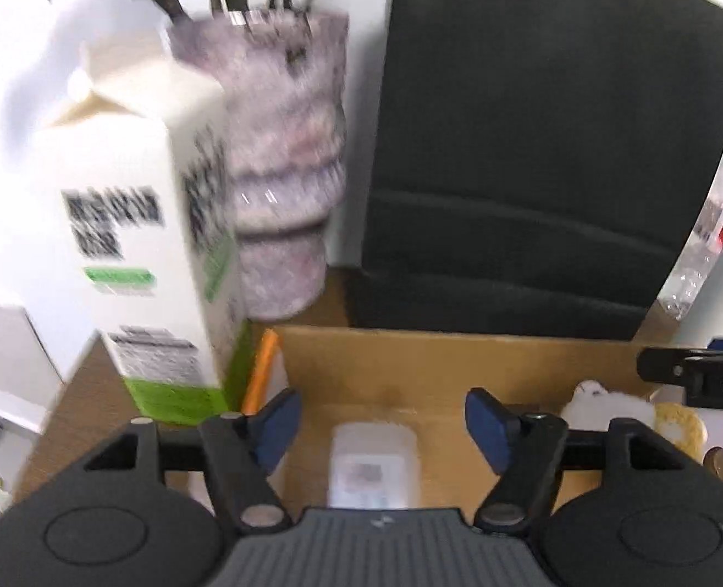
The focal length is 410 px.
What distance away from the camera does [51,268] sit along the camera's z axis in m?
0.473

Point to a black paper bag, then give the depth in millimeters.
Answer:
(544, 147), 237 millimeters

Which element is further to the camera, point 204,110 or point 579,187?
point 579,187

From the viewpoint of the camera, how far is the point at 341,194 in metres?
0.297

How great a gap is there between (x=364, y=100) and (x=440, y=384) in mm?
240

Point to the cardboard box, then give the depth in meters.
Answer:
[445,361], 0.249 meters

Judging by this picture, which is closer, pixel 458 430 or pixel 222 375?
pixel 222 375

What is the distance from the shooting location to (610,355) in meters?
0.248

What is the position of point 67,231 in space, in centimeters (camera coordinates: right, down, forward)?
(-14.0, -2.9, 15.7)

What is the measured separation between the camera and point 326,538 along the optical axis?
54 millimetres

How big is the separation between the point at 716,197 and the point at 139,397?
56.7 centimetres

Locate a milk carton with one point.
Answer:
(142,236)

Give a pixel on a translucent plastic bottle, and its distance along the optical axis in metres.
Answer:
[371, 471], 0.173 metres

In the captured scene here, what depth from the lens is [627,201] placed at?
0.804 ft

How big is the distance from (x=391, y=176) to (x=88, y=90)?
7.36 inches

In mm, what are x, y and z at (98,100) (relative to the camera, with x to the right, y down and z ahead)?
(-106, -76, 125)

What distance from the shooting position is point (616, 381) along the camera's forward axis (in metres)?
0.262

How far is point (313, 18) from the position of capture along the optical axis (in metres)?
0.198

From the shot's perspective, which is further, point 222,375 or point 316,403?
point 316,403

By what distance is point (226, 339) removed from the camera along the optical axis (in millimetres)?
233

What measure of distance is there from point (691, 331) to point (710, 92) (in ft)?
0.681
